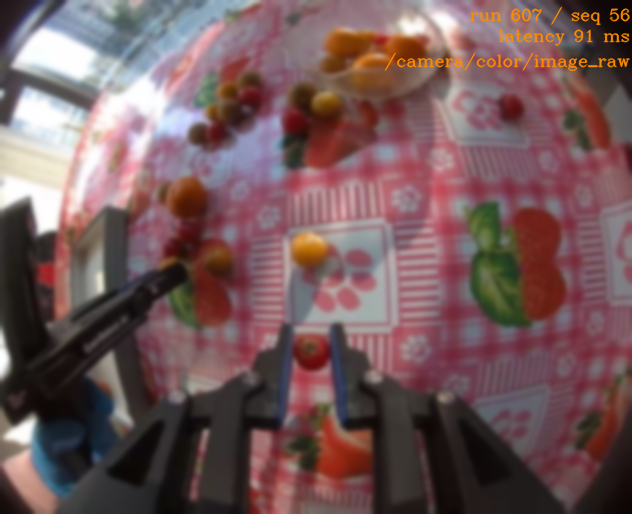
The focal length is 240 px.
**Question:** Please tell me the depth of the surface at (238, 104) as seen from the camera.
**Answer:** 18.2cm

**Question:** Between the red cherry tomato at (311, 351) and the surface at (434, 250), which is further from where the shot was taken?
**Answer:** the surface at (434, 250)

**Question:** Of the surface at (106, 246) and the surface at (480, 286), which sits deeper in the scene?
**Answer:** the surface at (106, 246)

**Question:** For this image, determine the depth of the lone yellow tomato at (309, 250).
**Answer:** 14.6cm

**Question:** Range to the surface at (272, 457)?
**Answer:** 16.5cm

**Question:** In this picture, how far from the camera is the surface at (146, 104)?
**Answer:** 29.5cm

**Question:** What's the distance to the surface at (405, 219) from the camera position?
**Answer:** 14.3cm

